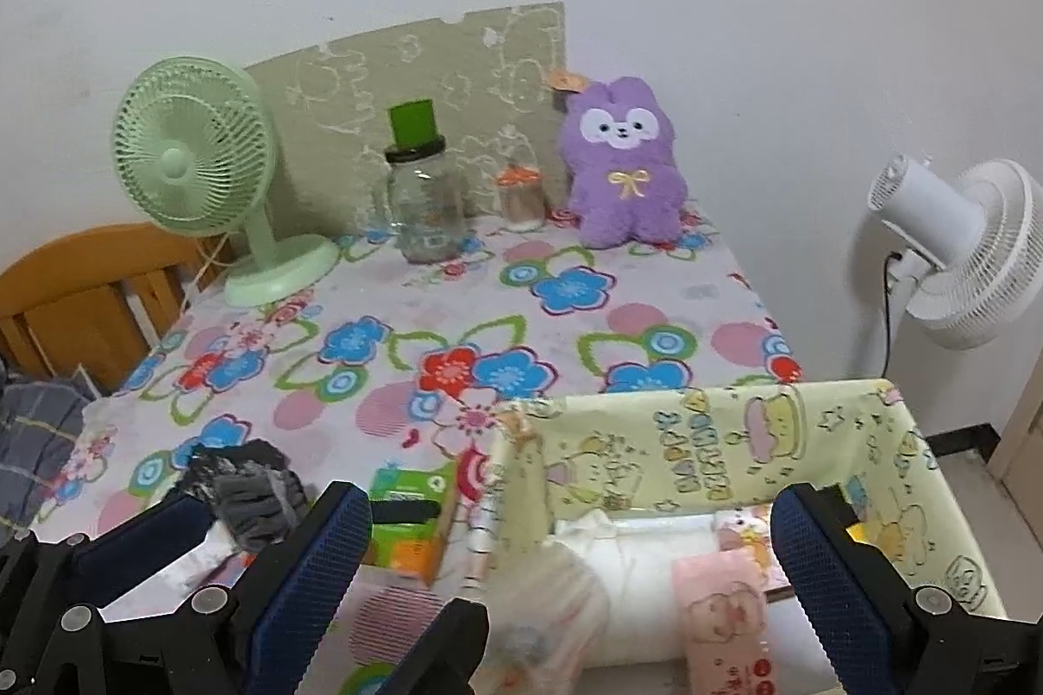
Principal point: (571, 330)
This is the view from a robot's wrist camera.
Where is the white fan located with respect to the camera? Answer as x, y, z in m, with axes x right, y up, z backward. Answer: [0.534, 0.138, -0.521]
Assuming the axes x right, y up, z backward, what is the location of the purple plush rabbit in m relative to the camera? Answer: [0.064, 0.168, -0.563]
